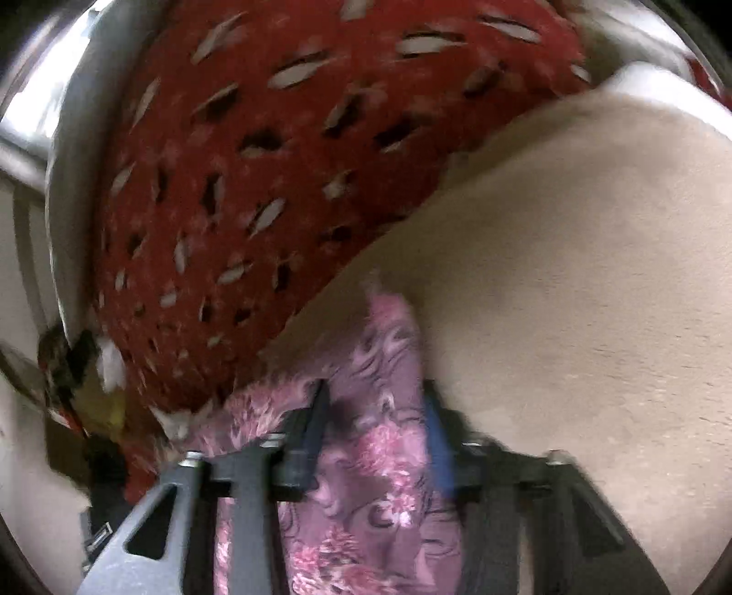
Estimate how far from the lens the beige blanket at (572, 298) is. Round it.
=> 8 centimetres
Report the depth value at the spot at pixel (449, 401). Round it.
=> 11 centimetres
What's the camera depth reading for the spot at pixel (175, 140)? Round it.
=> 16 centimetres
